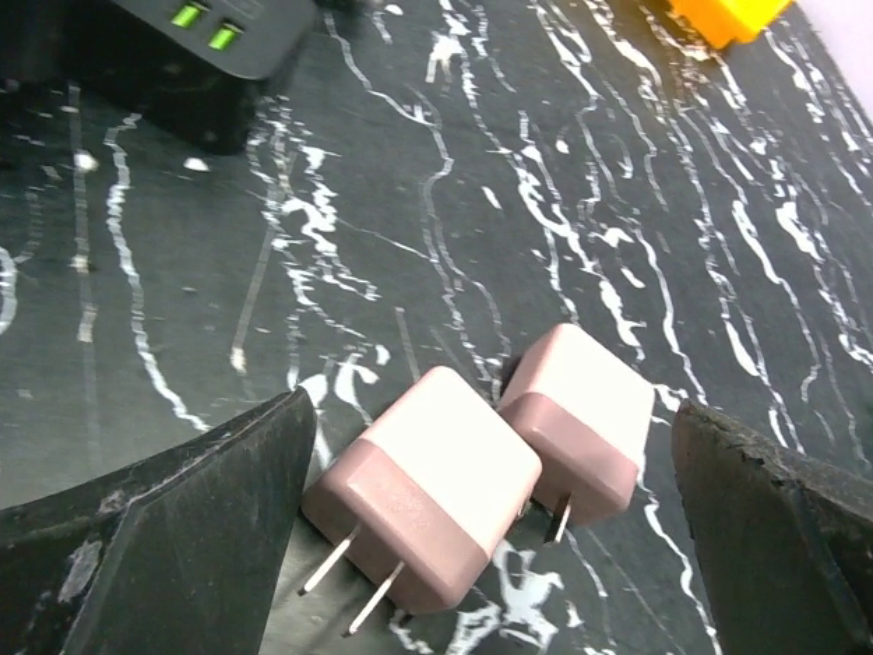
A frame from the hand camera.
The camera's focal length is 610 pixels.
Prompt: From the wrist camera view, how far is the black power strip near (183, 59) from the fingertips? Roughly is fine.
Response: The black power strip near (183, 59) is 119 millimeters away.

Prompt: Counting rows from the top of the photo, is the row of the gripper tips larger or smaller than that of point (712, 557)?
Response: The row number is smaller for the gripper tips.

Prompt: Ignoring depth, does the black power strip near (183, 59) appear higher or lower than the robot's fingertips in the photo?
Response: The black power strip near (183, 59) is higher in the photo.

